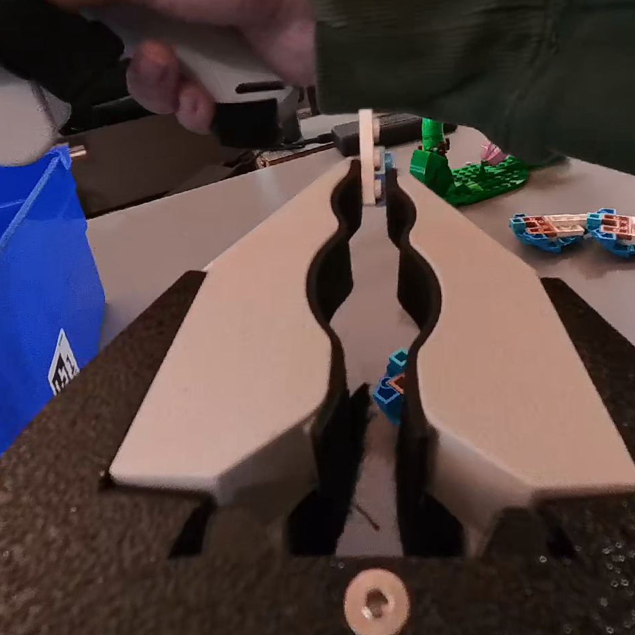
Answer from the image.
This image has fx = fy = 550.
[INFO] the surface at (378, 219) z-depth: 15.5 inches
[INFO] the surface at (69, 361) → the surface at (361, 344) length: 5.3 inches
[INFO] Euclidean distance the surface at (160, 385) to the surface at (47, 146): 5.0 inches
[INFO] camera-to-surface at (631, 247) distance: 11.0 inches
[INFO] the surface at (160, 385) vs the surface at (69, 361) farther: the surface at (69, 361)
